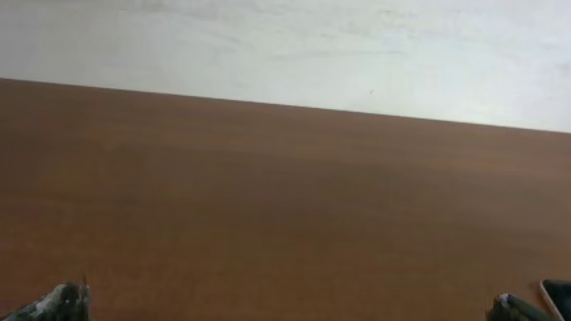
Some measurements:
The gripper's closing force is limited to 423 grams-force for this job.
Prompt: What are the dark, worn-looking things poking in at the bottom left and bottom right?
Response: gripper fingertips

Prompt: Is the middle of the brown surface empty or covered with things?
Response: empty

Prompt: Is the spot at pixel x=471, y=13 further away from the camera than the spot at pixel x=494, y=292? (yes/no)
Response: Yes

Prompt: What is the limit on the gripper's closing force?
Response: The closing force is limited to 423 grams-force.

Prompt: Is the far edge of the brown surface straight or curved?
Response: straight

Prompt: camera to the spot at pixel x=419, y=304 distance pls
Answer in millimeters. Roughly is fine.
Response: Approximately 330 mm.

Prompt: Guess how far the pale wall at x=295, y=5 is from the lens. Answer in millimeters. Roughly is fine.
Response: That's 562 mm.

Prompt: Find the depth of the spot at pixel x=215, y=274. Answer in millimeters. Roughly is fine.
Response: It's roughly 339 mm from the lens.

